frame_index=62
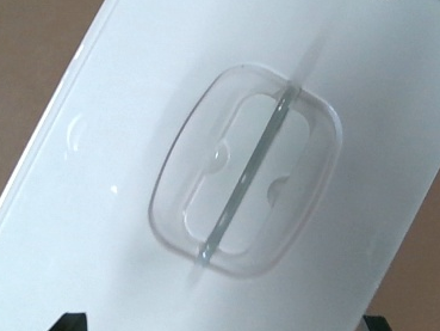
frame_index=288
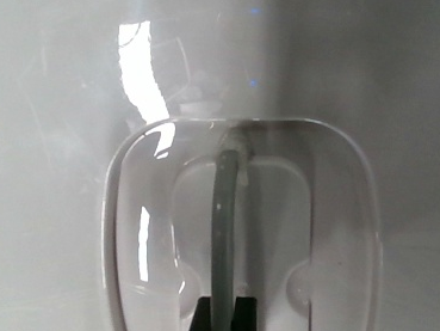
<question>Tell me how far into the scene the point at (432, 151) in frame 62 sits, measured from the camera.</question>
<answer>0.31 metres.</answer>
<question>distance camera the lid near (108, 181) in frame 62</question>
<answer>0.28 metres.</answer>
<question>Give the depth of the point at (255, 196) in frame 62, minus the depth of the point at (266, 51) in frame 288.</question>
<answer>0.11 metres.</answer>
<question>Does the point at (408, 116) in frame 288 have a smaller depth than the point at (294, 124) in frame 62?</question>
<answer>Yep.</answer>
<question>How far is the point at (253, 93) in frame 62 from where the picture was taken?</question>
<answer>0.28 metres.</answer>
